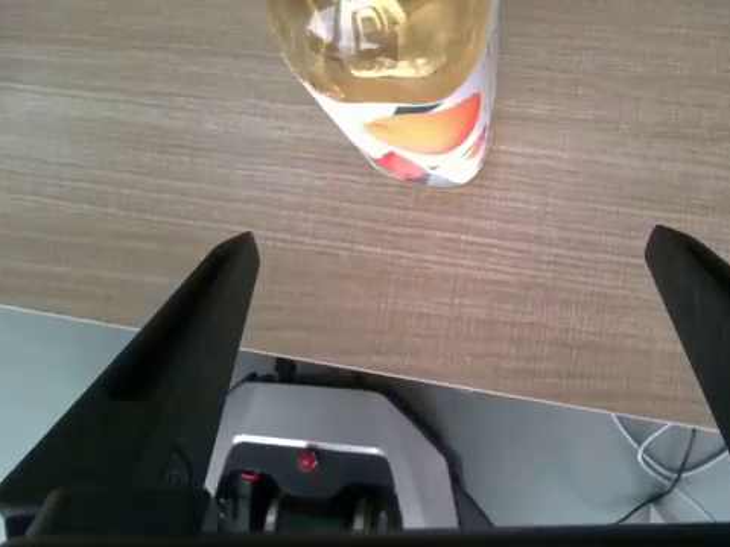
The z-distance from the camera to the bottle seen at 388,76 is 13 centimetres.
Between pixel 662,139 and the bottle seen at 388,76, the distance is 17 centimetres.
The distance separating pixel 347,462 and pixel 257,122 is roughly 62 centimetres.
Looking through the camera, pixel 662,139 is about 23 centimetres away.
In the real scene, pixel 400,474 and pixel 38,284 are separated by 58 centimetres, point to point.
